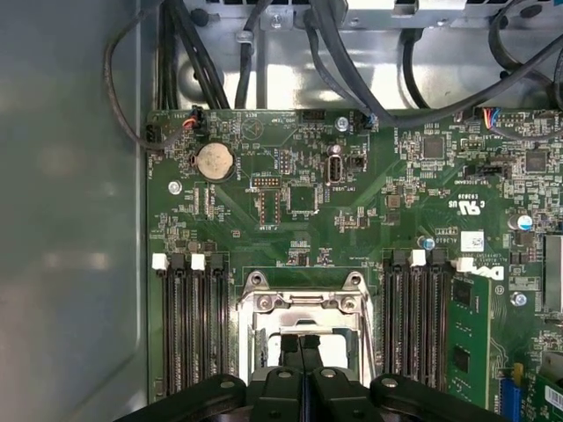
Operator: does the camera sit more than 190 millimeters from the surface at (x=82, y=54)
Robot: no
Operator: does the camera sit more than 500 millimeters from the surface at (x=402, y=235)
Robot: no
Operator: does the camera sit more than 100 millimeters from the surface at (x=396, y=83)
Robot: yes
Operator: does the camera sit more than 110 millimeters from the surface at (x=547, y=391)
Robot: yes
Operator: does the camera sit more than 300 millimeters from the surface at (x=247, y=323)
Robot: no
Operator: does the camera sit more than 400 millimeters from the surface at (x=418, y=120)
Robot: no
